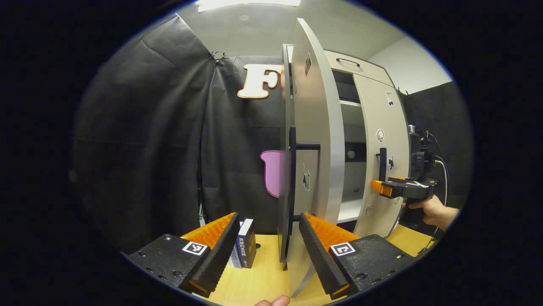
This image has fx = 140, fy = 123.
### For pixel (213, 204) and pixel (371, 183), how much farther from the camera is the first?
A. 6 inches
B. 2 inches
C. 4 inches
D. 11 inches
D

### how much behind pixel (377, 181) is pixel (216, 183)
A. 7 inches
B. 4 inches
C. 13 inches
C

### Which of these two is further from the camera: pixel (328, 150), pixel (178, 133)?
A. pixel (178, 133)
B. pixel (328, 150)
A

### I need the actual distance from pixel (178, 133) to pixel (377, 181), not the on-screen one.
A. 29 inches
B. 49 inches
A

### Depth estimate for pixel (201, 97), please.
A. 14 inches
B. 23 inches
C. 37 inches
B

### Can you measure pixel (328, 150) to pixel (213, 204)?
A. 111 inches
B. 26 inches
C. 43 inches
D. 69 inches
B

